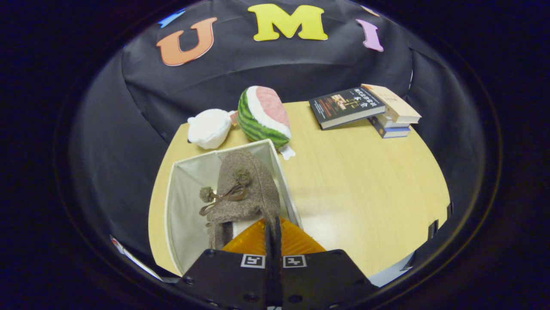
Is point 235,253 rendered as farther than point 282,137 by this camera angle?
No

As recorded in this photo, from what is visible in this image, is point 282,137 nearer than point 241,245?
No

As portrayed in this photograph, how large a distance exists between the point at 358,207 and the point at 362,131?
0.32 m

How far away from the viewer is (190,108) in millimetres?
589

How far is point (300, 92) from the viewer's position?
64.5 cm

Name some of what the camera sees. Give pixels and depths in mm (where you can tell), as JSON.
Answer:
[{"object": "open white storage box", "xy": [180, 202], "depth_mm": 190}, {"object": "brown felt shoe", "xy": [244, 189]}]

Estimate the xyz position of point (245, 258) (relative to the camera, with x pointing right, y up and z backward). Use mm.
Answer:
(-21, -70, -60)

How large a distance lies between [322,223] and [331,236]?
0.142 ft

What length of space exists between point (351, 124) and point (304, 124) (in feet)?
0.61

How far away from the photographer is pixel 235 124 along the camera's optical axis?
486 millimetres

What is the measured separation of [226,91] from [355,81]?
0.72 metres

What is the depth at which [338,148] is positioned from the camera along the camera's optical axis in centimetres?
40.3

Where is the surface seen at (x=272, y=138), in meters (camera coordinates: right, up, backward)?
(-0.018, 0.055, -0.356)

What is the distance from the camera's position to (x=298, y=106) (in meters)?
0.57

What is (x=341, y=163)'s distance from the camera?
36.7 cm

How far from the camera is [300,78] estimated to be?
577mm

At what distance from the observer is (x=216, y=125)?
397 millimetres

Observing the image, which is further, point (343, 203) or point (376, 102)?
point (376, 102)
